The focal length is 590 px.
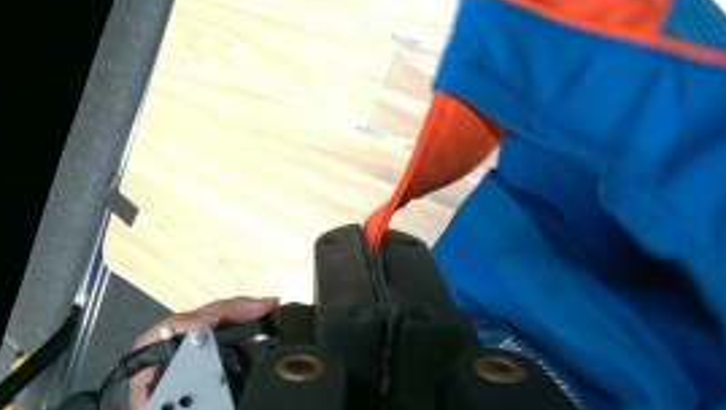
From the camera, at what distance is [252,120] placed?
51.5 cm

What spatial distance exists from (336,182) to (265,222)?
0.248ft

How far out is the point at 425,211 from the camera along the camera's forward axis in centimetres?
44.1

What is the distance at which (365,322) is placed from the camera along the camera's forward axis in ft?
0.260

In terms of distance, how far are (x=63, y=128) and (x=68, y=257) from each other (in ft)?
1.084

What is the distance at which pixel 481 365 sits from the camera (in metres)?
0.072

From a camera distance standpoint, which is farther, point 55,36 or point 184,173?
point 55,36

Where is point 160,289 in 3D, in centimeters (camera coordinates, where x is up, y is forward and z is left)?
(-8.2, 55.2, 19.7)

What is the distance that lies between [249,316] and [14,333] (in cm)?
156.8

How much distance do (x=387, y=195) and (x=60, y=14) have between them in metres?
1.224

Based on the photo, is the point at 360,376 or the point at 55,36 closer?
the point at 360,376

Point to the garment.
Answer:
(619, 209)

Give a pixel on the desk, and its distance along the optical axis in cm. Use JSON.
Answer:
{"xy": [284, 117], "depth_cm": 50.0}

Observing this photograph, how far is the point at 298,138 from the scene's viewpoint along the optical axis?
494mm

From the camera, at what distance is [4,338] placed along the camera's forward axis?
4.798 ft

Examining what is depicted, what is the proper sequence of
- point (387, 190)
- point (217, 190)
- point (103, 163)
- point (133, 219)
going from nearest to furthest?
point (387, 190) < point (217, 190) < point (133, 219) < point (103, 163)

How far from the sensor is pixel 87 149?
4.750ft

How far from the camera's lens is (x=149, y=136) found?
56.9 centimetres

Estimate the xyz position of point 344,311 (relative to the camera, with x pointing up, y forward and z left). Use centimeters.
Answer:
(-1.5, 8.1, 0.3)
